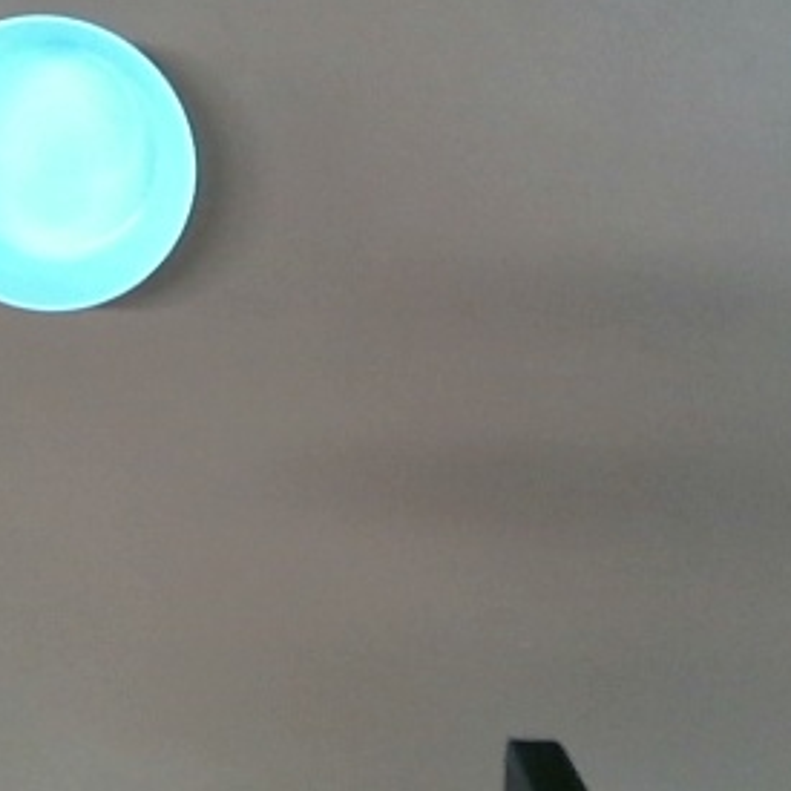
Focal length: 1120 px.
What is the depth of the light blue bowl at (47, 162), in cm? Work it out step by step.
True size ≈ 12.4 cm
Edges: (47, 15), (47, 312)
Size in pixels = 312 - 15 = 297 px
Distance from the camera = focal length × true size / size in pixels = 1120 × 12.4 / 297 = 46.8 cm
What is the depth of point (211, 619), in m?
0.567
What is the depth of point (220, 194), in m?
0.505
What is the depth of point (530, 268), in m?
0.522
